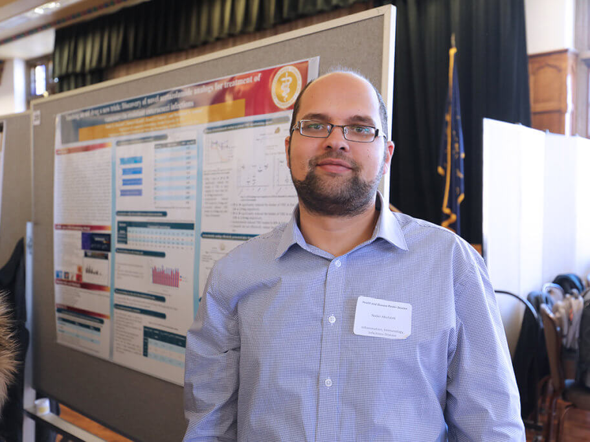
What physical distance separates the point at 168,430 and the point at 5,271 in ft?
3.98

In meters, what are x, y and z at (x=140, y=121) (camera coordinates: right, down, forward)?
(-0.64, -0.41, 2.02)

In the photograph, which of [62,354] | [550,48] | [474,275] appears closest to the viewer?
[474,275]

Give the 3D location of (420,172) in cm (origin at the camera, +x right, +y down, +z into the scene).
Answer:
(120, -46, 470)

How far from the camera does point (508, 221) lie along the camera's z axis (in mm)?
3411

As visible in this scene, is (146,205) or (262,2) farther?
(262,2)

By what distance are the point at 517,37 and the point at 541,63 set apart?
44 cm

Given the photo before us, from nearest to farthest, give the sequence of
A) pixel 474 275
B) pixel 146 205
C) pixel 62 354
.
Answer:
pixel 474 275, pixel 146 205, pixel 62 354

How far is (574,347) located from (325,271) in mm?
2568

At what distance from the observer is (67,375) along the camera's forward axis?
242 cm

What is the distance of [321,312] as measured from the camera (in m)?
1.05

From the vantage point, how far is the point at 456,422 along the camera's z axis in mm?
1011

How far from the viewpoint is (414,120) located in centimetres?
476

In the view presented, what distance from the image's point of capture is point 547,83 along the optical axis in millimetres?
4487

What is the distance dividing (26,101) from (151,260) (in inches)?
286

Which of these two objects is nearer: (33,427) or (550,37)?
(33,427)

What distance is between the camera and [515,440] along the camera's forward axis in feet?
3.12

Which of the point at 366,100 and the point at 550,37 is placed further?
the point at 550,37

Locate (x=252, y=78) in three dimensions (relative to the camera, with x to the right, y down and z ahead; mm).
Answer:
(-143, -475, 1637)

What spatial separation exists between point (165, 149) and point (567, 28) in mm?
4139

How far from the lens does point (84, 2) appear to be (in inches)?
237

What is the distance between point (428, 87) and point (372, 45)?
3.46 metres

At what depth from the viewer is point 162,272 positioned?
6.45 ft
